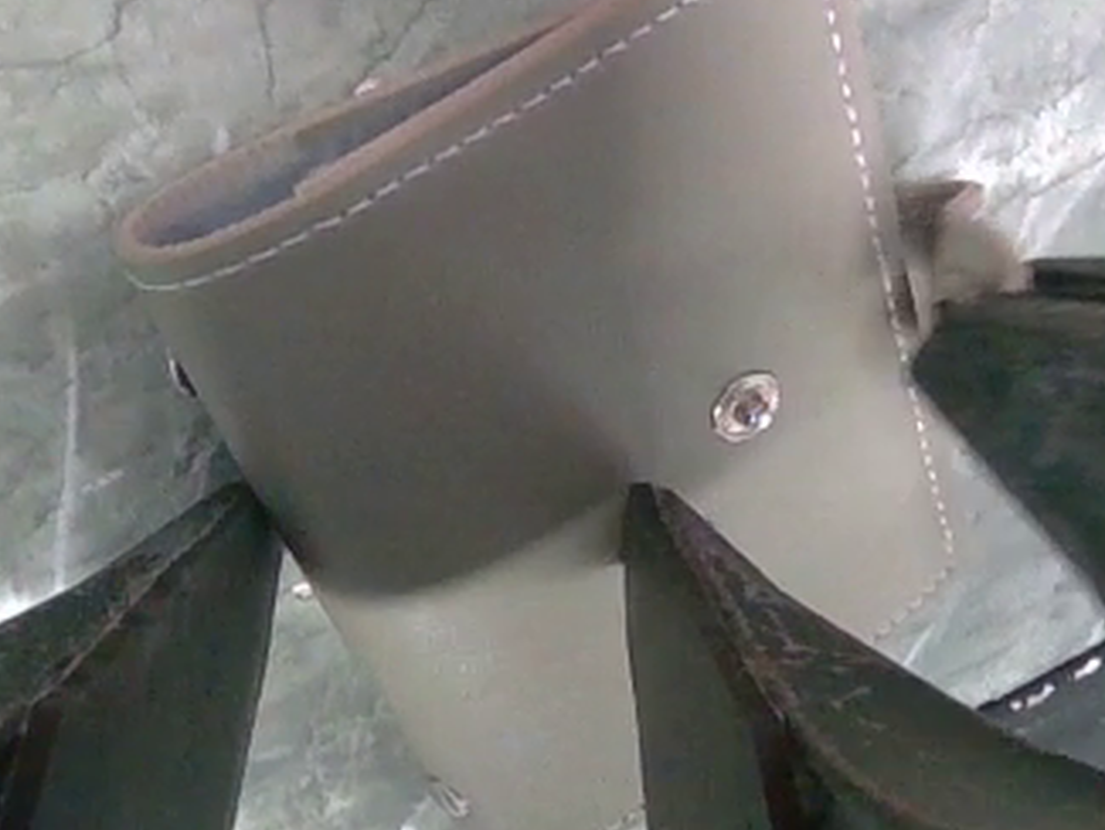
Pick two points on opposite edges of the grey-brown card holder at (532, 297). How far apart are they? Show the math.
True size ≈ 8.7 cm
Opposite edges: (299, 560), (981, 197)
Size in pixels = √((981 - 299)² + (560 - 197)²) = 773 px
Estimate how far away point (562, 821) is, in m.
0.177
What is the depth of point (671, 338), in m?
0.141
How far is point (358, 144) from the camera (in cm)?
12.9
